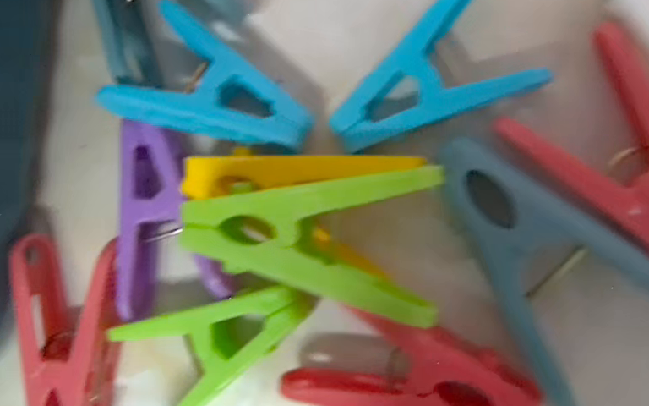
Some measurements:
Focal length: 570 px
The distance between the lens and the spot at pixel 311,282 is 119 mm.
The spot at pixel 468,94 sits 121 mm from the camera.
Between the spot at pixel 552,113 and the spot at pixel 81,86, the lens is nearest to the spot at pixel 552,113.
